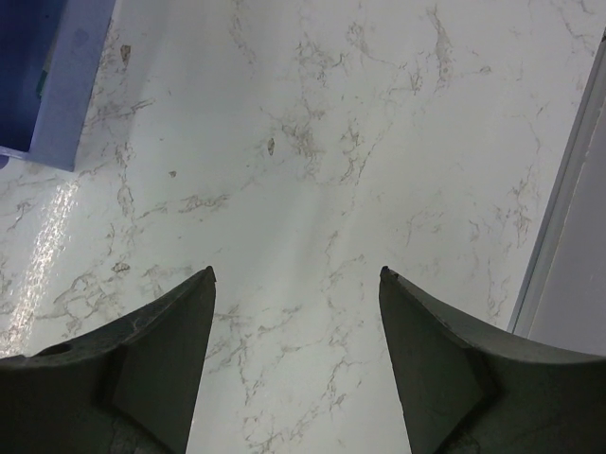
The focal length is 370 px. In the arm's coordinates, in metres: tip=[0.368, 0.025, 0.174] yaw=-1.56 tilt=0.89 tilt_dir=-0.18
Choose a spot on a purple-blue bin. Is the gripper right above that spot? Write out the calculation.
Purple-blue bin: at (41, 127)
Going straight down, the gripper lands at: (255, 253)
Offset right in the image: about -0.127 m
Offset up in the image: about 0.079 m
Image right, in the arm's axes = (cos(yaw), sin(yaw)) = (cos(-1.56), sin(-1.56)) = (0.011, -1.000)
Image up, in the arm's axes = (-sin(yaw), cos(yaw)) = (1.000, 0.011)
Move = offset right * image right + offset up * image up = -0.127 * (0.011, -1.000) + 0.079 * (1.000, 0.011) = (0.078, 0.128) m
Target = tip + move = (0.368, 0.025) + (0.078, 0.128) = (0.446, 0.153) m
Length of the move = sqrt(0.078^2 + 0.128^2) = 0.150 m
Lined up (within 0.02 m)? 0.150 >= 0.02, so no
